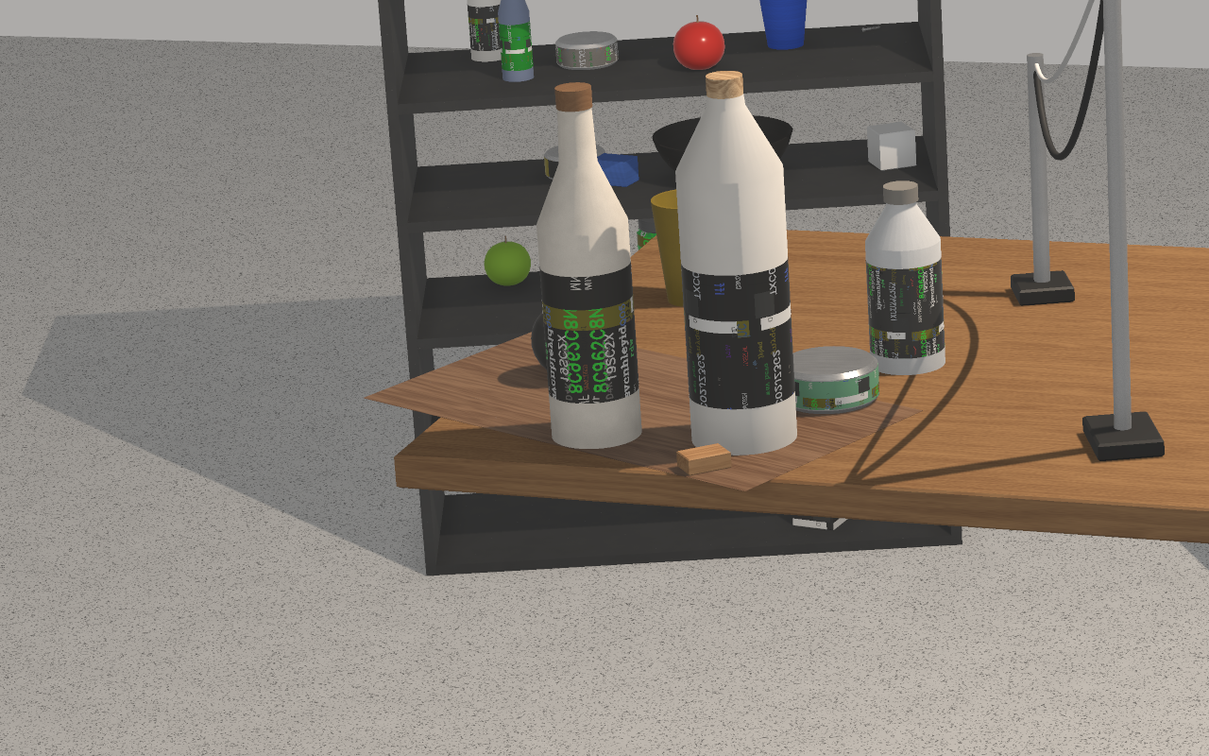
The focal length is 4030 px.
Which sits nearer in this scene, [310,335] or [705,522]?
[705,522]

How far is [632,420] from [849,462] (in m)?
0.197

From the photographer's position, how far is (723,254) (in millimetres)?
3267

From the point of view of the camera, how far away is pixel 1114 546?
5.522 m

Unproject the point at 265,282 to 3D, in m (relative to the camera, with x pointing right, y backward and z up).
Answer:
(-0.586, -6.976, 0.166)

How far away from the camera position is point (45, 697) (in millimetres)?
5256

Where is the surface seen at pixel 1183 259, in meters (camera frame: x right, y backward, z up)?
(0.539, -3.756, 0.110)

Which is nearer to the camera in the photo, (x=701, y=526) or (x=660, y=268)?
(x=660, y=268)

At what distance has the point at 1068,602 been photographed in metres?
5.341

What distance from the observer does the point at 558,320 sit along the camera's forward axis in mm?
3333

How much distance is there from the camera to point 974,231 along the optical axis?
699.1cm

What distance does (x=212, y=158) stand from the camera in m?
7.786

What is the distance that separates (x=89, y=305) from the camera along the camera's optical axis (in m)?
6.911

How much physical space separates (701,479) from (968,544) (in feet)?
7.668

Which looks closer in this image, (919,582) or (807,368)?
(807,368)

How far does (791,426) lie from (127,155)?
4662mm

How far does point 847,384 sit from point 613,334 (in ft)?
0.691
